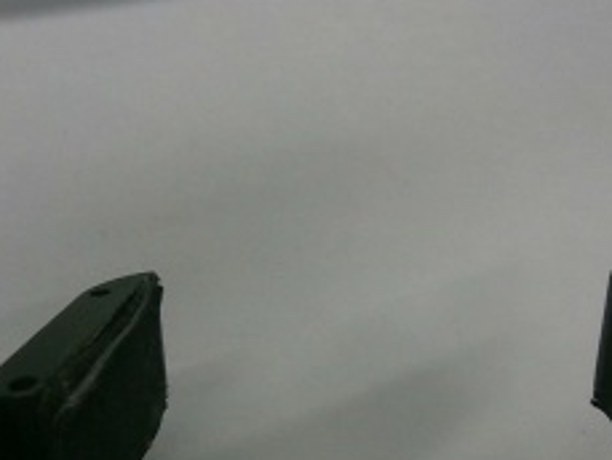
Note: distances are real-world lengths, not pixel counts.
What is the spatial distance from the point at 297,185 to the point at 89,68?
62 mm

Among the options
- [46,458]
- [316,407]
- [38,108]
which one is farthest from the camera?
[38,108]

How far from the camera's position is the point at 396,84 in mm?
166

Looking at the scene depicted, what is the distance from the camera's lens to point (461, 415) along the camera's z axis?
11.7 cm

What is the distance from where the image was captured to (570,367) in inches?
4.97

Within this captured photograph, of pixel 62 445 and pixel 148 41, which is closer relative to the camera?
pixel 62 445

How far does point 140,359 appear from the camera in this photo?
8.2 centimetres

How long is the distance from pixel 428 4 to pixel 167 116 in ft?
0.314

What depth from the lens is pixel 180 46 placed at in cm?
16.0

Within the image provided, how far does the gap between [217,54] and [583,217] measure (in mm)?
108

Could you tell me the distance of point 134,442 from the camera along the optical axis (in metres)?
0.080

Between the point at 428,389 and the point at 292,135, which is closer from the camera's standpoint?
the point at 428,389

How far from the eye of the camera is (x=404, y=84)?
0.167 metres

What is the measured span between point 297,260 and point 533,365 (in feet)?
0.189

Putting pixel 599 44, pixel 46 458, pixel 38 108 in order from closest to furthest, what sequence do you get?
pixel 46 458 < pixel 38 108 < pixel 599 44

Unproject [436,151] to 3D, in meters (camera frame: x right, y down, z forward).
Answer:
(0.035, -0.021, 0.155)

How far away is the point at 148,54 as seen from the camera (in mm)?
157

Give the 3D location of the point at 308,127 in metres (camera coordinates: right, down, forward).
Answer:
(0.001, -0.027, 0.152)

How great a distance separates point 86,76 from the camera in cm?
15.0

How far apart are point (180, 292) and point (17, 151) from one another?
5.1 centimetres

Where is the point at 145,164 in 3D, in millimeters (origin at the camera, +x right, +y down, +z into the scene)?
(-37, -15, 138)

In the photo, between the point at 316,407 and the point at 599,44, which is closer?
the point at 316,407
